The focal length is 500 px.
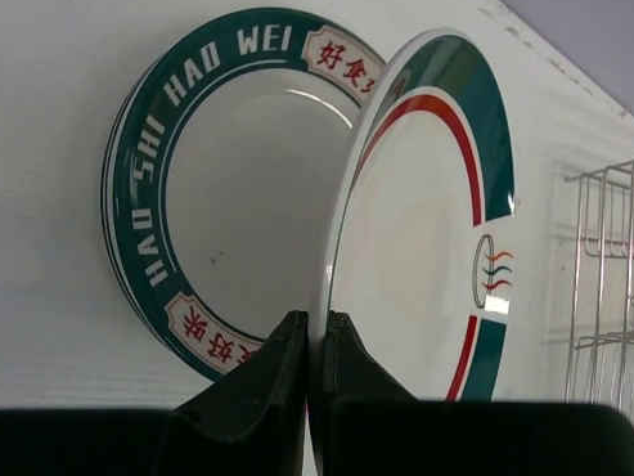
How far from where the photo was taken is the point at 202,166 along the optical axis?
267mm

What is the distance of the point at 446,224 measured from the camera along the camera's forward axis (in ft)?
0.782

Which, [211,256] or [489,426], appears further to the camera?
[211,256]

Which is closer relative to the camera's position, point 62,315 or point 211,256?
point 62,315

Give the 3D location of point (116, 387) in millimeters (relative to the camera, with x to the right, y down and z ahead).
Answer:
(-102, 76, 254)

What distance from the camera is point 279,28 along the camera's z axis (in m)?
0.260

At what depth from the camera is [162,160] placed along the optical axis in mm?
235

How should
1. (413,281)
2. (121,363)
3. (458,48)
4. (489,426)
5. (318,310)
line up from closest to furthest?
(489,426) < (318,310) < (458,48) < (413,281) < (121,363)

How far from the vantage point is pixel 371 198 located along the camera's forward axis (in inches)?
8.03

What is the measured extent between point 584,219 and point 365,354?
0.509 meters

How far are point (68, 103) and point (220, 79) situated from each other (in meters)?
0.071

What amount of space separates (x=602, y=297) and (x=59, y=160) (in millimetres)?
560

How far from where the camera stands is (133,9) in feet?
0.839

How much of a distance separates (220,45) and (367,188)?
0.105m

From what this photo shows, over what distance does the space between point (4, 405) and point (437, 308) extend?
20.4cm

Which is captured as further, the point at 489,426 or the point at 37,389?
the point at 37,389

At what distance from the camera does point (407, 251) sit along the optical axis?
22.2 centimetres

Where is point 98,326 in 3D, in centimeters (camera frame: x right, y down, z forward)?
(-10.8, 4.4, 24.9)

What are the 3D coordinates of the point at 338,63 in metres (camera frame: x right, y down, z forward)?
(0.013, -0.098, 0.289)

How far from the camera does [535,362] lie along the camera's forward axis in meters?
0.482

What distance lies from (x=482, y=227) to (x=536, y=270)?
0.844 ft

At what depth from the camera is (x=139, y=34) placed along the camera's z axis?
0.258 meters

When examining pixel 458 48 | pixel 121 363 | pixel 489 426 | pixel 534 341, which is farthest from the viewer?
pixel 534 341
